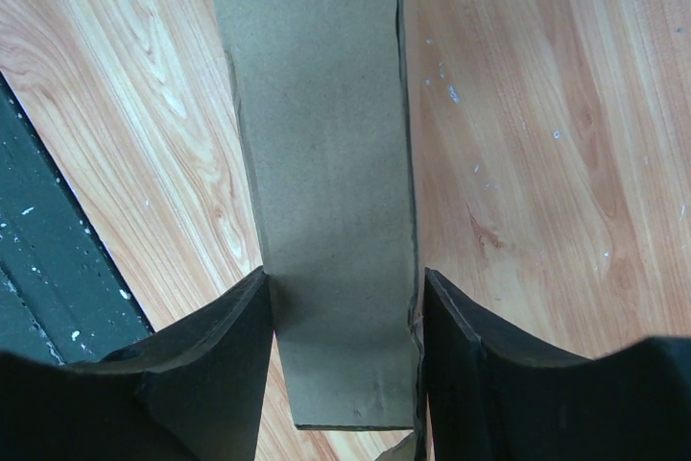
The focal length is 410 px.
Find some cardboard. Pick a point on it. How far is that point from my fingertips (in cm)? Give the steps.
Where the fingertips would meet: at (329, 278), depth ≈ 14.9 cm
Cardboard: at (312, 48), depth ≈ 10.6 cm
Forward = object depth − fingertip depth = 10.6 − 14.9 = -4.3 cm
Right of the fingertips ≈ -0.3 cm
Down from the fingertips ≈ -6.4 cm
Straight-line distance = √(forward² + right² + down²) = √((-4.3)² + (-0.3)² + (-6.4)²) = 7.7 cm
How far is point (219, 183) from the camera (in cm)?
22.1
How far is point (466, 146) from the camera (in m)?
0.20
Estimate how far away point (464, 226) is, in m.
0.21
